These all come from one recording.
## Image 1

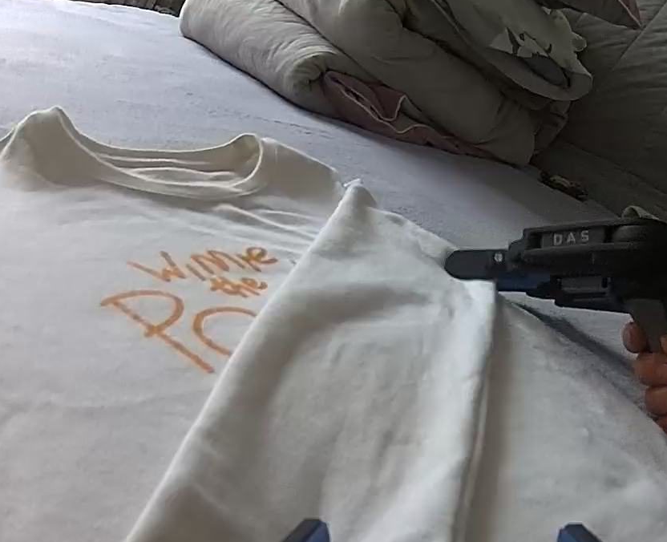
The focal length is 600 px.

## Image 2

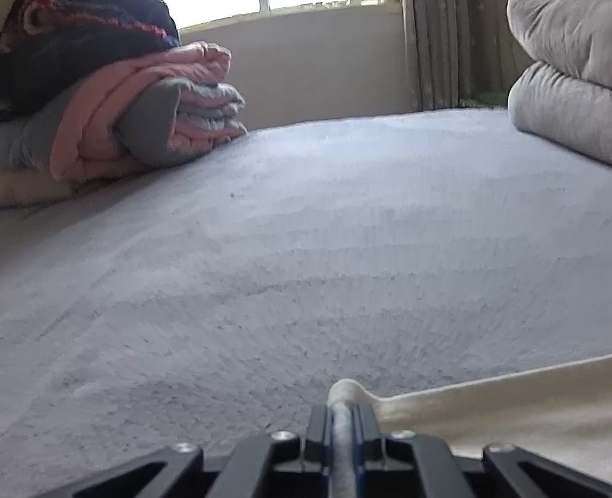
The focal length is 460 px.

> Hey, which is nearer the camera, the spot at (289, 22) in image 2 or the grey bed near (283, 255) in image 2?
The grey bed near (283, 255) in image 2.
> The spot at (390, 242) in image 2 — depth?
39.0 centimeters.
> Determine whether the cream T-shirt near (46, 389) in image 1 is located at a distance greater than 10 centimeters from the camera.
Yes.
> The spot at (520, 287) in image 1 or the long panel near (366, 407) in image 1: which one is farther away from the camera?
The spot at (520, 287) in image 1.
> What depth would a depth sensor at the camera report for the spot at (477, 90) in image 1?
84.9 centimeters.
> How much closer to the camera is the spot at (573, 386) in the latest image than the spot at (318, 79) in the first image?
58.6 centimeters.
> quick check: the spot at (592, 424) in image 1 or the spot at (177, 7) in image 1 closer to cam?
The spot at (592, 424) in image 1.
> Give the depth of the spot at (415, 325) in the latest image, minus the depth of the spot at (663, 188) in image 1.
-58.3 centimeters.
